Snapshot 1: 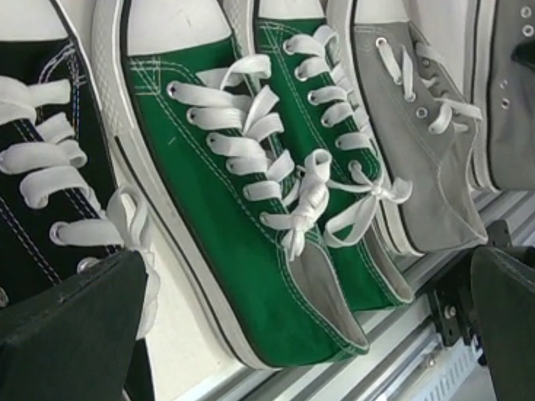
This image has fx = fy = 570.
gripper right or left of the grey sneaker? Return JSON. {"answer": "left"}
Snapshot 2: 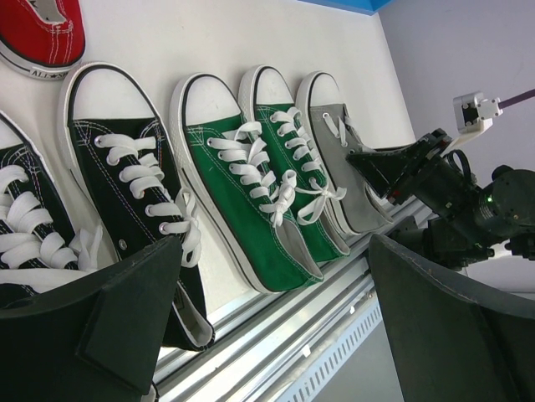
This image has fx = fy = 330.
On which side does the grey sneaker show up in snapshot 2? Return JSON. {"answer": "right"}
